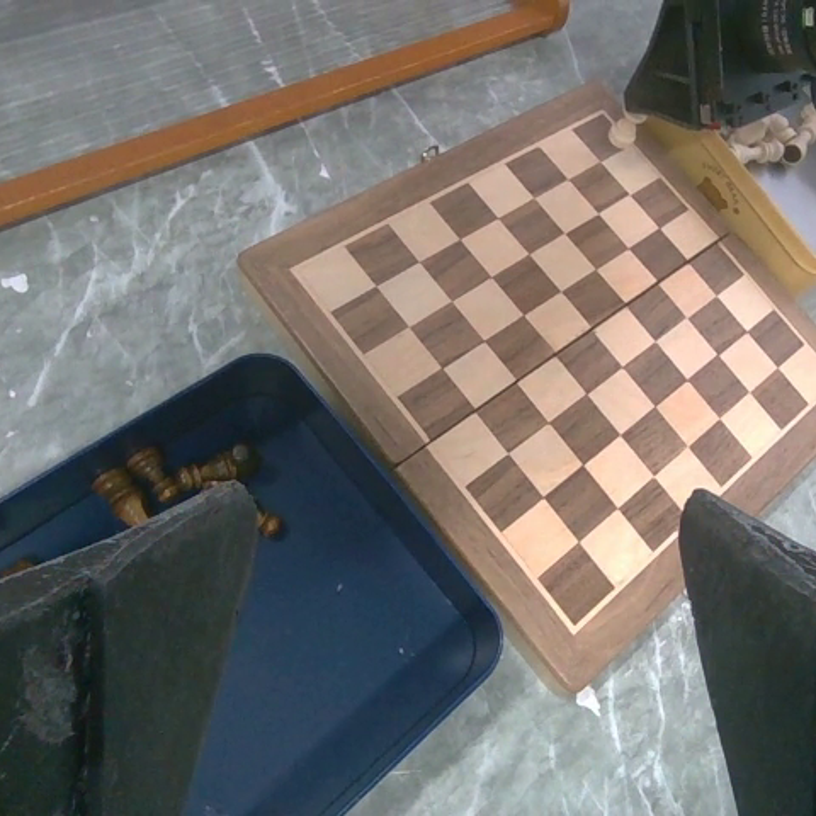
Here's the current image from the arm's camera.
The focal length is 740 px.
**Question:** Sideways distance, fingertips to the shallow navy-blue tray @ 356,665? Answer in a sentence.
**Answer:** Measured left/right from the fingertips, the shallow navy-blue tray @ 356,665 sits 0.061 m left.

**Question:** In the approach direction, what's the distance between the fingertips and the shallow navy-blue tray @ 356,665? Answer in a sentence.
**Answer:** Moving straight along its axis, the tool tip reaches the level of the shallow navy-blue tray @ 356,665 after 0.048 m.

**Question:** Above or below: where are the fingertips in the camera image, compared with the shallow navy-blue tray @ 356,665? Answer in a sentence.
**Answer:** In the camera image, the fingertips are above the shallow navy-blue tray @ 356,665.

